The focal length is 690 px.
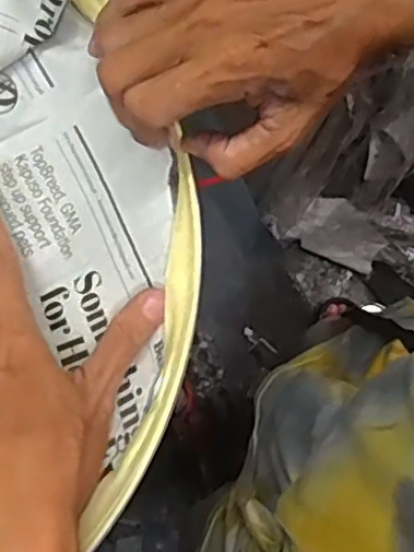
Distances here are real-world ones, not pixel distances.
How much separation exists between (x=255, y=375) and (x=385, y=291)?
0.320 metres

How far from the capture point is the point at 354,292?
1.409 metres

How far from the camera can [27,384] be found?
30.4cm

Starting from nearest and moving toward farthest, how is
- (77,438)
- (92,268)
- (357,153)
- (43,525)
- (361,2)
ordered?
(43,525)
(77,438)
(361,2)
(92,268)
(357,153)

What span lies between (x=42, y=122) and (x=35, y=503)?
0.723ft

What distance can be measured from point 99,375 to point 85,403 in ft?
0.084

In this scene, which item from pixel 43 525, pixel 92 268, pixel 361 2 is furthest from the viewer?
pixel 92 268

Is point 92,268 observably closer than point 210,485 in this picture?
Yes

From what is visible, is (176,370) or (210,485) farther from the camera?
(210,485)

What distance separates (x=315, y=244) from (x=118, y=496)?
1.127m

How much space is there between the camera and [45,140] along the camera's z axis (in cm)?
39.9

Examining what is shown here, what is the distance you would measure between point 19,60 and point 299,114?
6.49 inches

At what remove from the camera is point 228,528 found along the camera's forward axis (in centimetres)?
60.1

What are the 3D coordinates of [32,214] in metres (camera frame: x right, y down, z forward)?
(-0.099, -0.035, 0.393)

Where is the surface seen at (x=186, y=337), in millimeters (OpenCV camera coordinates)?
(-11, 31, 354)

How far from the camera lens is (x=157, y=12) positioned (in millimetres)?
331

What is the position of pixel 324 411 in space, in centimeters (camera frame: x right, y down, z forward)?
(10.1, 11.6, 58.6)

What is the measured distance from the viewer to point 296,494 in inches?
17.70

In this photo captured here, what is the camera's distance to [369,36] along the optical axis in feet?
1.085

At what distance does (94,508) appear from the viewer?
32.9cm

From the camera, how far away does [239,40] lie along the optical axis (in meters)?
0.311

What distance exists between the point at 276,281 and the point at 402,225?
27.8 cm

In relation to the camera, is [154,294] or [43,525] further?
[154,294]
